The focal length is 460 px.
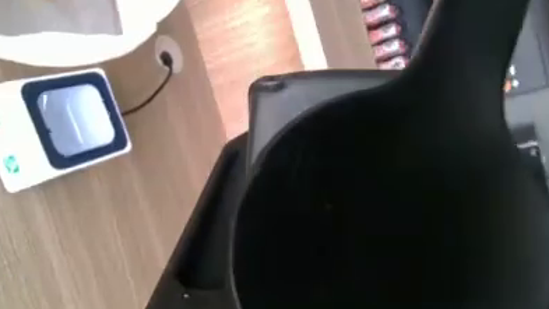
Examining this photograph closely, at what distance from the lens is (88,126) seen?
470mm

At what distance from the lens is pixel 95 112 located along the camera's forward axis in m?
0.48

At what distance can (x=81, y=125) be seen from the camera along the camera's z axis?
464 mm

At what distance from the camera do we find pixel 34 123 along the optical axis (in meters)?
0.42

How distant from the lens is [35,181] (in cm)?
41.8

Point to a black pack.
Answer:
(190, 299)

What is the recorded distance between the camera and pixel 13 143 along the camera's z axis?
1.335 feet

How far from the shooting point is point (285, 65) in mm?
573
